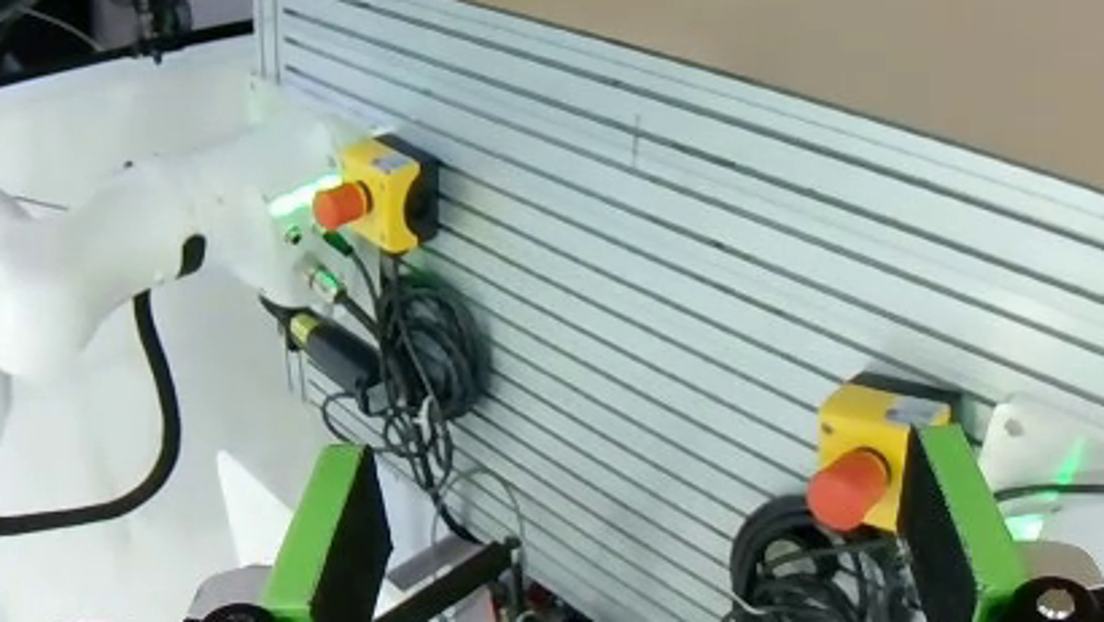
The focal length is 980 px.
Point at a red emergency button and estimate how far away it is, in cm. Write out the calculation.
Position in the image: (852, 483)
Edge pixels: (817, 519), (878, 458)
Span in pixels = √((878 - 817)² + (519 - 458)²) = 86 px
Actual span ≈ 5.0 cm
Depth = focal length × actual span / span in pixels = 980 × 5.0 / 86 = 57.0 cm
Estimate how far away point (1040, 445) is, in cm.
53.6
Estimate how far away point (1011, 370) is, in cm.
54.2
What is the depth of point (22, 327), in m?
0.679
